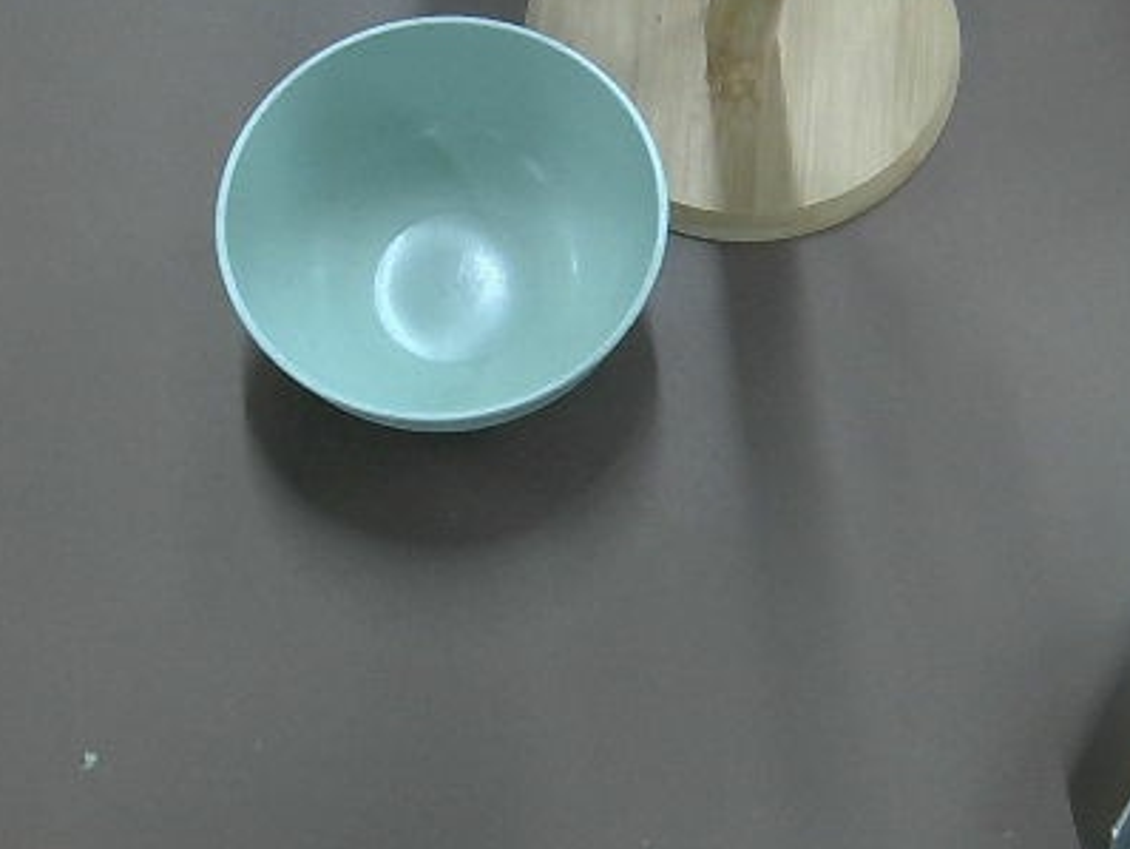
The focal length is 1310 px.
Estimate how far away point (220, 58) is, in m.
0.47
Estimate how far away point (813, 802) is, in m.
0.39
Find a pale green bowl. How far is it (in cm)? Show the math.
Pixel: (444, 203)
Endpoints: (292, 70), (589, 368)
Span in the image = sqrt((589 - 292)**2 + (368 - 70)**2) = 421 px
True span ~ 13.0 cm
Distance = focal length * true span / span in the image = 1310 * 13.0 / 421 = 40.5 cm
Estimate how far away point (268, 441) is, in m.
0.43
